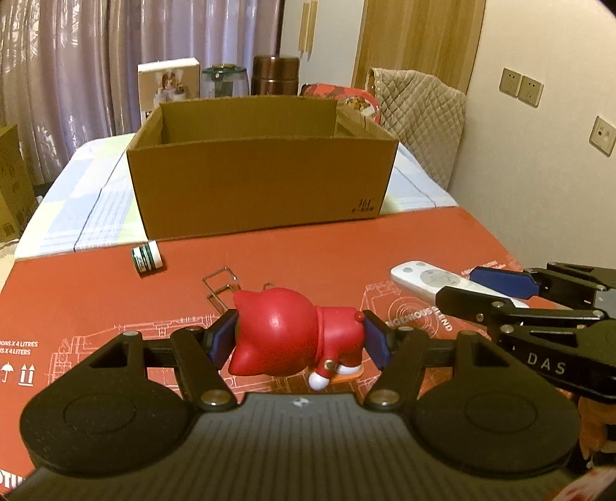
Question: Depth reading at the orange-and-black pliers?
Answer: I don't see the orange-and-black pliers anywhere in the frame.

